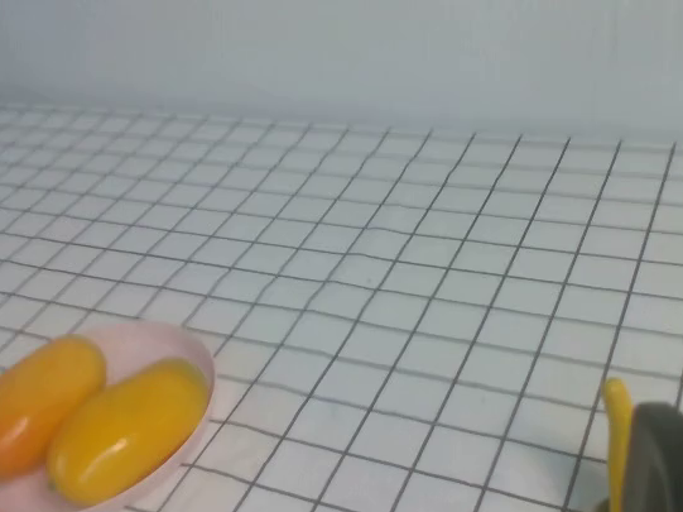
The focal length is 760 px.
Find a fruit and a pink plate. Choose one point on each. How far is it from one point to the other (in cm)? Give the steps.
Fruit: at (134, 424), depth ≈ 48.0 cm
Pink plate: at (27, 502), depth ≈ 47.7 cm
Offset in the image plane ≈ 8.1 cm
Depth offset = 48.0 - 47.7 = 0.3 cm
Total distance = √(offset in the image plane² + depth offset²) = √(8.1² + 0.3²) = 8.1 cm
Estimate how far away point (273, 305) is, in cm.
59.7
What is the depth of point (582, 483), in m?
0.45
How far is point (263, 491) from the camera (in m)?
0.47
